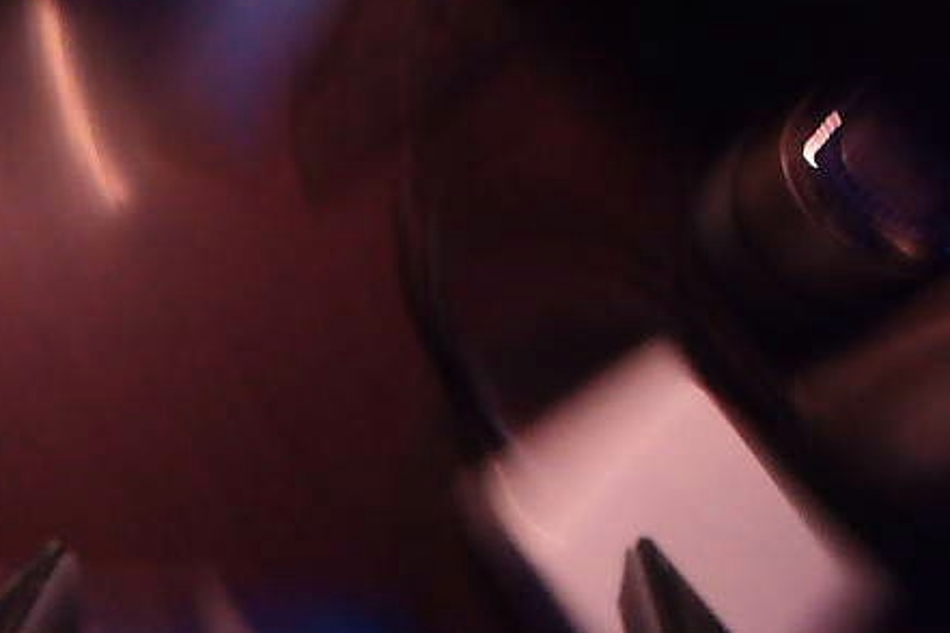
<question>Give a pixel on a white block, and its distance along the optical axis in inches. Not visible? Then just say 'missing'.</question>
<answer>(671, 513), 10.3 inches</answer>
